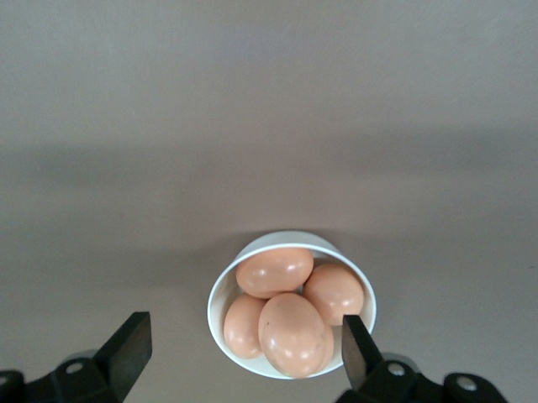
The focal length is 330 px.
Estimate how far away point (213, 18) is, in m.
0.203
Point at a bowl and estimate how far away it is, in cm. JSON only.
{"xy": [224, 291], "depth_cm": 24.5}
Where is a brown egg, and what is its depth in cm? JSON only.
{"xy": [273, 272], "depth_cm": 22.2}
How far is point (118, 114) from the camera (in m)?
0.226
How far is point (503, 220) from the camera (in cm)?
24.6
